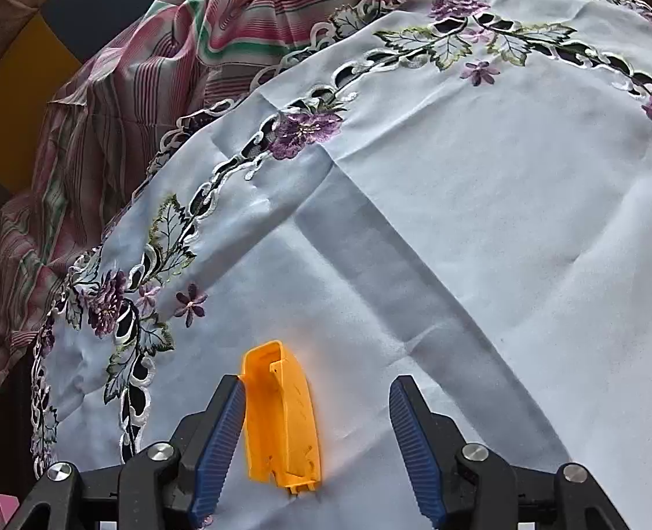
deeper of the spot at pixel x=481, y=87 and the spot at pixel x=382, y=359: The spot at pixel x=481, y=87
the spot at pixel x=529, y=491 depth: 6.1 cm
estimated depth of the spot at pixel x=368, y=302: 17.5 cm
nearer of the spot at pixel x=558, y=118 and the spot at pixel x=133, y=50: The spot at pixel x=558, y=118
distance camera to the spot at pixel x=532, y=234: 15.2 cm
